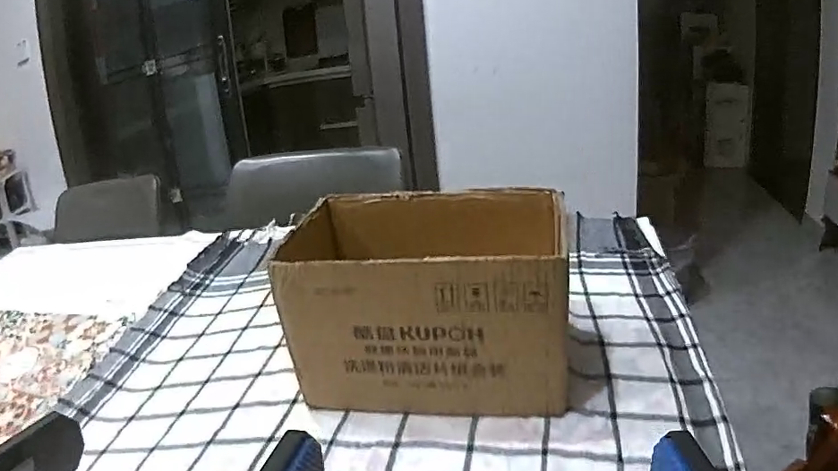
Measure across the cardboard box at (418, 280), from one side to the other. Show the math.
Real span ≈ 20.4 cm
Opposite edges: (418, 193), (418, 412)
Span in pixels = 412 - 193 = 219 px
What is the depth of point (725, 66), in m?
3.226
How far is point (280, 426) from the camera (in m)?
0.460
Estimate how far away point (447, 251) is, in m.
0.543
